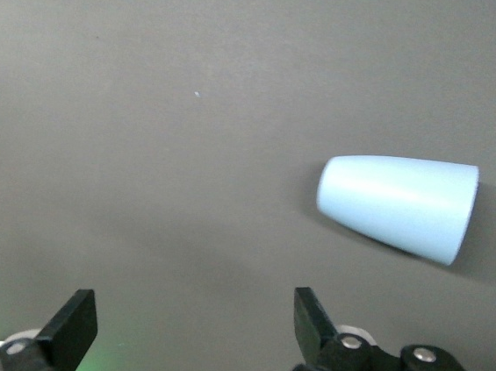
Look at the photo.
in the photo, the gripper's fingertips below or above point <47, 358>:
above
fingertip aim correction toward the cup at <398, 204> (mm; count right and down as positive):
145, -37
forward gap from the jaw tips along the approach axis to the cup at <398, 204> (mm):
91
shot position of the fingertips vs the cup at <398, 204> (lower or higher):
lower
